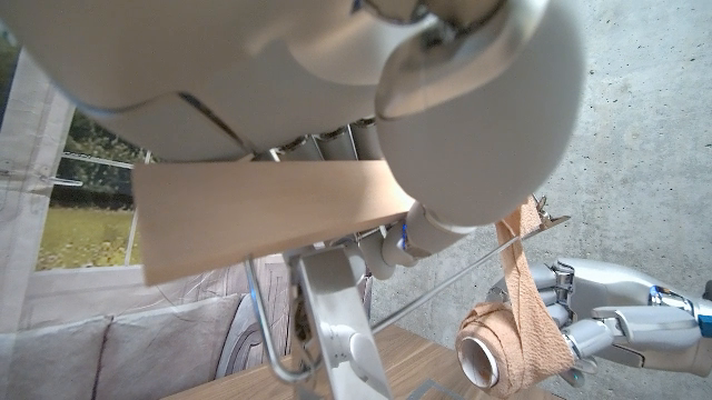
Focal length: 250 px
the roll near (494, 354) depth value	7.4 in
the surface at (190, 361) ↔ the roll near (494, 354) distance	18.6 in
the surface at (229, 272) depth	18.3 in
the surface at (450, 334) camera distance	29.2 in
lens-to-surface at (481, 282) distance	28.3 in
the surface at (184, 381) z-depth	16.1 in
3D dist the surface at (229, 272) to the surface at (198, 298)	2.4 in
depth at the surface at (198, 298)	16.5 in
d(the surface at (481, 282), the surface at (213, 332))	26.4 in
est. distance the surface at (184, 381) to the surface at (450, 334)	25.9 in
